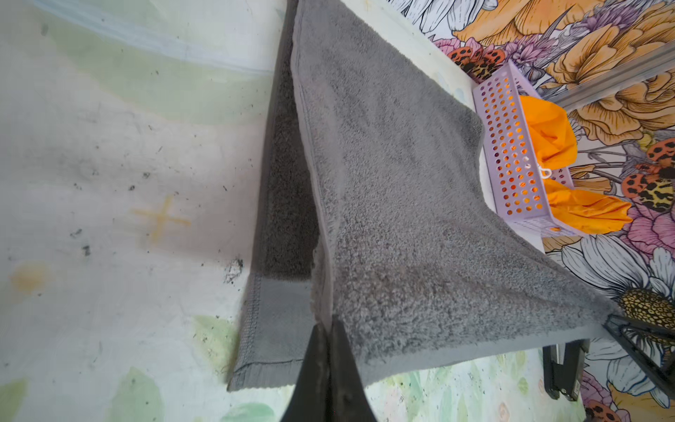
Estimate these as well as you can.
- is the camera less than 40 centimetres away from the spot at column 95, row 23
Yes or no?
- Yes.
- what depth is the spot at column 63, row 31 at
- About 15.7 centimetres.
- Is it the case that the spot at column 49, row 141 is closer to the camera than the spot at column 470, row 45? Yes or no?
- Yes.
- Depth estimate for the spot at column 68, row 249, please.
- About 13.4 centimetres.
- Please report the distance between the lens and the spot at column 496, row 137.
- About 49.9 centimetres.
